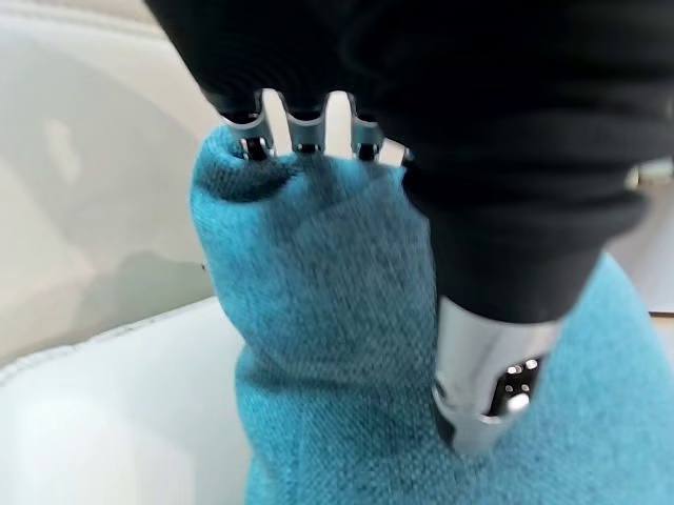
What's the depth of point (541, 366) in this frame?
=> 7.2 centimetres.
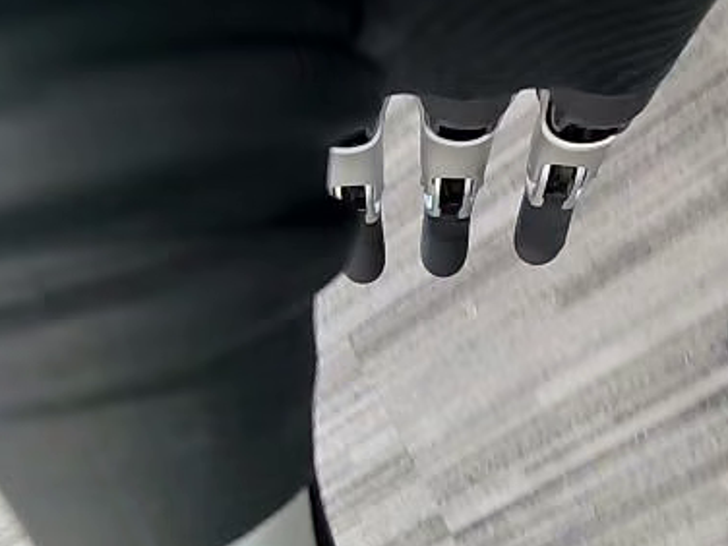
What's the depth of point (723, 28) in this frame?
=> 52.8 centimetres.
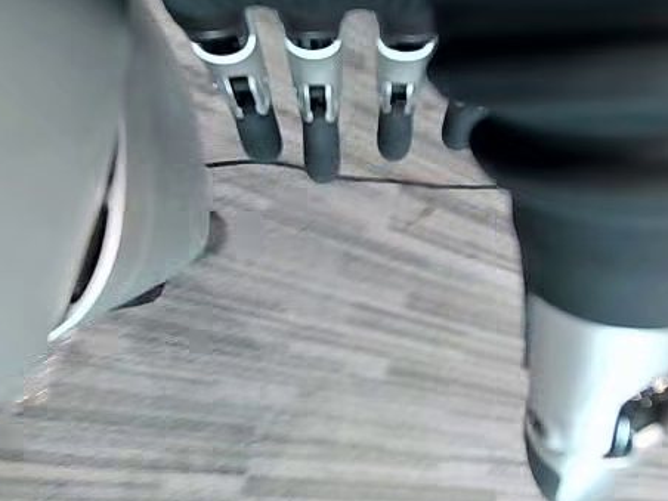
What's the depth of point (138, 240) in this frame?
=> 18.1 centimetres.
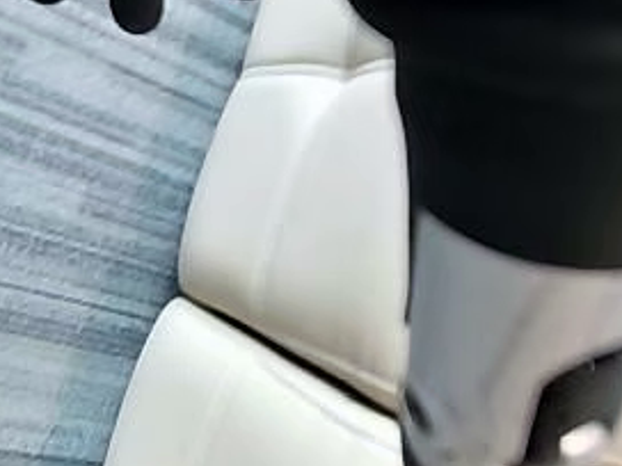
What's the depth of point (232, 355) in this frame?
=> 52.0 centimetres.
